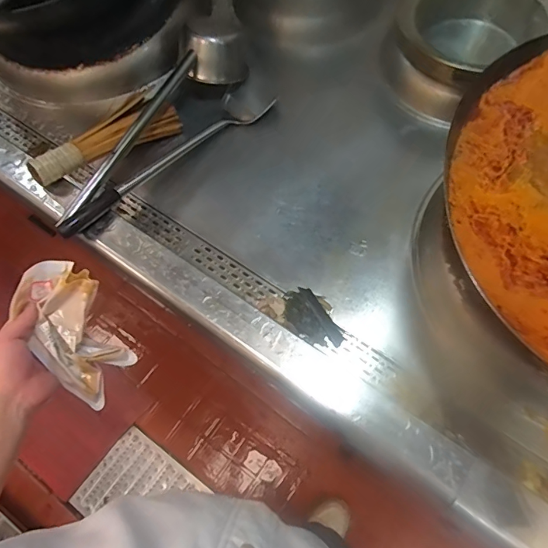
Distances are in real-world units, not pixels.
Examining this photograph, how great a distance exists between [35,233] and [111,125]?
3.408 feet

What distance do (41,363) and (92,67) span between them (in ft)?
2.260

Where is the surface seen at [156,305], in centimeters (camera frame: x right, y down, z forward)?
(-41.9, 11.5, 156.8)

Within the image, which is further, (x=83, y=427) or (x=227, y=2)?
(x=83, y=427)

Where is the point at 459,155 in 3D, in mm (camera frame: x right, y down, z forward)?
(242, -154, 580)

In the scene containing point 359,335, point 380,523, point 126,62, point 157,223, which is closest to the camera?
point 359,335

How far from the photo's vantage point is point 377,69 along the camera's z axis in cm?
100.3

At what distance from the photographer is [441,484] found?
1.867 ft

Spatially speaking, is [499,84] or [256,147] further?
[256,147]

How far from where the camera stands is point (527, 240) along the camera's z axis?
525 millimetres

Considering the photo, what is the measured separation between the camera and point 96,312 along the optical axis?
1.547m

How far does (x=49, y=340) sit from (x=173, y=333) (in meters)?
0.991

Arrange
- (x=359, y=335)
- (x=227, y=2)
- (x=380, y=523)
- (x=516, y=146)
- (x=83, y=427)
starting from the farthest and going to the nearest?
(x=83, y=427) > (x=380, y=523) > (x=227, y=2) > (x=359, y=335) > (x=516, y=146)

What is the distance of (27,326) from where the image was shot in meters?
0.505

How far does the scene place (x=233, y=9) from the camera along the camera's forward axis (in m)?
1.054

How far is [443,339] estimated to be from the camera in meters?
0.701

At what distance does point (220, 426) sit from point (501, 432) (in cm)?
92.7

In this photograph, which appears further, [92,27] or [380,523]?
[380,523]

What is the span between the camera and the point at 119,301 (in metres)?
1.560

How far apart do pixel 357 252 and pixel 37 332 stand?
1.712 feet

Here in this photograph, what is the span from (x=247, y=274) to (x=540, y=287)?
18.00 inches

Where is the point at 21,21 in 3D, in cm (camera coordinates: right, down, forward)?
(-44.7, -44.7, 78.9)

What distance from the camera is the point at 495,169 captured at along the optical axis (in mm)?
566
